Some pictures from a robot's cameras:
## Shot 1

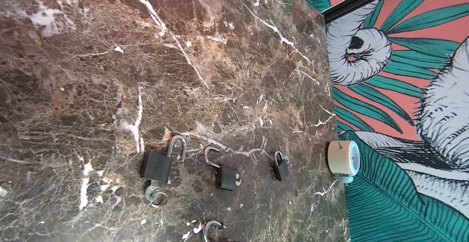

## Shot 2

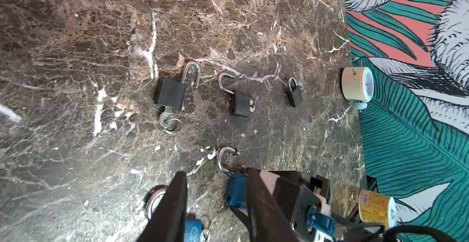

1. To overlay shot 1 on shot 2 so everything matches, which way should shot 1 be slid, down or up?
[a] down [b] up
b
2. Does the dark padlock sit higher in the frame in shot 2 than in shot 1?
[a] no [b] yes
b
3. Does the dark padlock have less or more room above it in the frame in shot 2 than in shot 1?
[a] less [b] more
a
